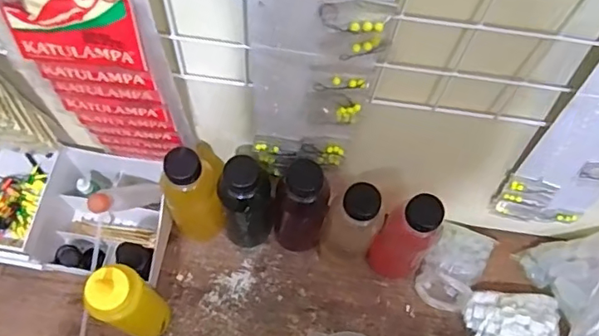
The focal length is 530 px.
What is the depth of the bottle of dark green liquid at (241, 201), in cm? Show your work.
Endpoints: (241, 154), (249, 248)
Actual size: about 11.7 cm
Size in the image = sqrt((249 - 241)^2 + (248 - 154)^2) = 94 px
Distance = focal length * actual size / size in the image = 530 * 11.7 / 94 = 66.0 cm
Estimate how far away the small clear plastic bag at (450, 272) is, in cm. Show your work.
Endpoints: (472, 229), (430, 306)
Actual size: about 11.8 cm
Size in the image = sqrt((472 - 430)^2 + (306 - 229)^2) = 88 px
Distance = focal length * actual size / size in the image = 530 * 11.8 / 88 = 71.1 cm
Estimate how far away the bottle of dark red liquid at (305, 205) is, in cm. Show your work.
Endpoints: (306, 157), (298, 252)
Actual size: about 11.8 cm
Size in the image = sqrt((306 - 298)^2 + (252 - 157)^2) = 95 px
Distance = focal length * actual size / size in the image = 530 * 11.8 / 95 = 65.8 cm
